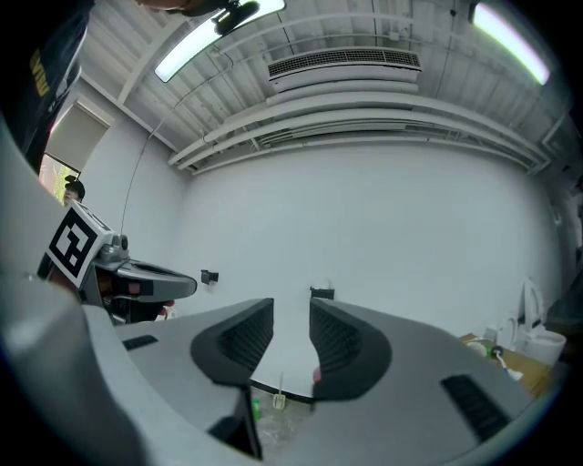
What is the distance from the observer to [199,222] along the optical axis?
1.613 meters

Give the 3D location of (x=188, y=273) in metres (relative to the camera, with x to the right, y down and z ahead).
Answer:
(-1.283, 0.519, 1.446)

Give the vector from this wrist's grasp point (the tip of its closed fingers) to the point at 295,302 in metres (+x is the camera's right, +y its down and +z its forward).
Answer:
(0.043, 0.477, 0.856)

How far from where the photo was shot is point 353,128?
1118 millimetres

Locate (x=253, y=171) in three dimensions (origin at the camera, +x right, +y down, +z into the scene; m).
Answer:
(-0.440, -0.718, 1.521)

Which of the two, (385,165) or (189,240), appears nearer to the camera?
(385,165)

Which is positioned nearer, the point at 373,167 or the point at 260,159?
the point at 373,167

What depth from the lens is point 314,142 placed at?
1237 mm

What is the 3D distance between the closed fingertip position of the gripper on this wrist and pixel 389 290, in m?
1.005

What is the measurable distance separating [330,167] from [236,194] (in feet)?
3.492

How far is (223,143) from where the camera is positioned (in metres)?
1.361

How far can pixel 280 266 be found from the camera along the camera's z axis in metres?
1.086

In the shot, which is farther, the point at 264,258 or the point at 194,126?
the point at 194,126

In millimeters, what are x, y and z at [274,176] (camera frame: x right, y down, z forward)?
(-171, -593, 1385)

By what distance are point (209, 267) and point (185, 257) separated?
56.1cm

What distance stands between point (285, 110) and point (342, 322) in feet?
4.708

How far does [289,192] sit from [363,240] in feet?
2.539

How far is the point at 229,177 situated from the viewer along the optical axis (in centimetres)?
165.8

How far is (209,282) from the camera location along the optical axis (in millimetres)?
1287

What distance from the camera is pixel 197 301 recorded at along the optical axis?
128.4 centimetres

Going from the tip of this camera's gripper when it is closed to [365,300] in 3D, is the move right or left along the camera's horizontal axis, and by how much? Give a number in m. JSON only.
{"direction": "right", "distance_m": 0.515}

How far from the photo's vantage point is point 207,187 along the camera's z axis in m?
1.789

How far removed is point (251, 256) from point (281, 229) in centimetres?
35.7

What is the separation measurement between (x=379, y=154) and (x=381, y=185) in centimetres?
36.6

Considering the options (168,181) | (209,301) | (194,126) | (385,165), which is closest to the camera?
(385,165)

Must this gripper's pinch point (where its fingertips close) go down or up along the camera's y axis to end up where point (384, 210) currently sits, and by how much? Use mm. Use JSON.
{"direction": "up", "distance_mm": 217}

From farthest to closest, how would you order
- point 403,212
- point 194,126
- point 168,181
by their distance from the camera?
point 168,181
point 194,126
point 403,212
